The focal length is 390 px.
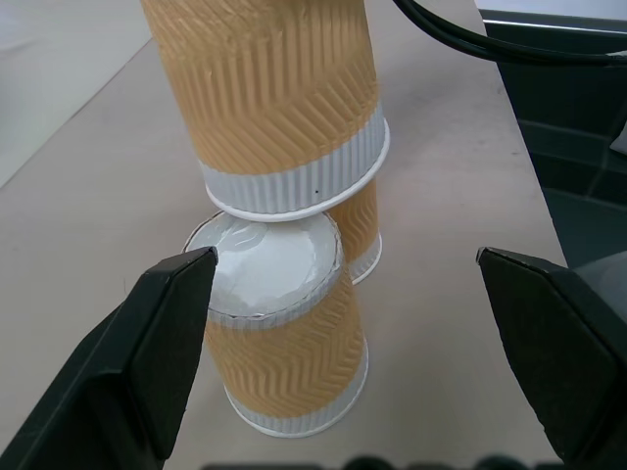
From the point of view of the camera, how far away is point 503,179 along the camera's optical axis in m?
0.26

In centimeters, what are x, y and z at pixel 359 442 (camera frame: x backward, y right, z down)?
(-15.6, 1.8, 8.3)

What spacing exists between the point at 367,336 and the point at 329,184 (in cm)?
9.6

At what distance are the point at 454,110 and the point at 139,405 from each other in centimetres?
32.2

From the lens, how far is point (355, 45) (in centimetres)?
10.6

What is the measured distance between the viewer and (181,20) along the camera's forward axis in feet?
0.30

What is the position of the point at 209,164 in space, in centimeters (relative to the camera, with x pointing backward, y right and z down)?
(-11.9, -3.2, -2.2)

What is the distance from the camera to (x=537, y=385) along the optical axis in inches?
3.10

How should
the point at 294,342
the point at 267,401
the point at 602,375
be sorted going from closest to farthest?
the point at 602,375 < the point at 294,342 < the point at 267,401

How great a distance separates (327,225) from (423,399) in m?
0.09

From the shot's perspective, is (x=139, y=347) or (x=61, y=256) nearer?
(x=139, y=347)

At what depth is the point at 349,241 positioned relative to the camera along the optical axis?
18.8cm

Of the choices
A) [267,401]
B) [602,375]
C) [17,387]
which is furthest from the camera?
[17,387]

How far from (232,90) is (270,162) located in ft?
0.07

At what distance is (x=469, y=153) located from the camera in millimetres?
278

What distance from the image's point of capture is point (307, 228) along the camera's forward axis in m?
0.13

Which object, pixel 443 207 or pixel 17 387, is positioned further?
pixel 443 207

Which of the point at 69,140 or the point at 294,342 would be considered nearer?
the point at 294,342

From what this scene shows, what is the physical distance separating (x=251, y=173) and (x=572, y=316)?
86 millimetres

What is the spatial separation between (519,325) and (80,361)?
8.5 centimetres

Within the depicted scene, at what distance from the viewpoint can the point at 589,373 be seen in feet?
0.21

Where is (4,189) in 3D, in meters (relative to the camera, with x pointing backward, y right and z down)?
(-0.296, -0.240, -0.037)

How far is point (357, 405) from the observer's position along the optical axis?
16.6cm
